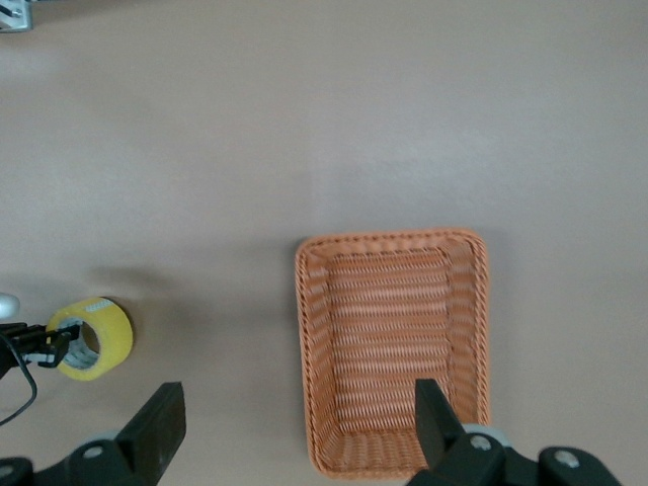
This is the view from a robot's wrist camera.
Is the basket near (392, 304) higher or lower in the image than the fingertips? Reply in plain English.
In the image, the basket near (392, 304) appears higher than the fingertips.
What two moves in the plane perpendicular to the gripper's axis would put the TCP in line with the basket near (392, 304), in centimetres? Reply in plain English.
The sideways and vertical offset from the gripper's axis to the basket near (392, 304) is 10.9 centimeters to the right and 7.2 centimeters down.
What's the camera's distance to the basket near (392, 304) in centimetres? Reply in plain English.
From the lens, the basket is about 56.5 centimeters away.
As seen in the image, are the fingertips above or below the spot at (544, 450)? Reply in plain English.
In the image, the fingertips are above the spot at (544, 450).
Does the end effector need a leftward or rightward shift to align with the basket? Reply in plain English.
In this image, the basket sits on the gripper's right.
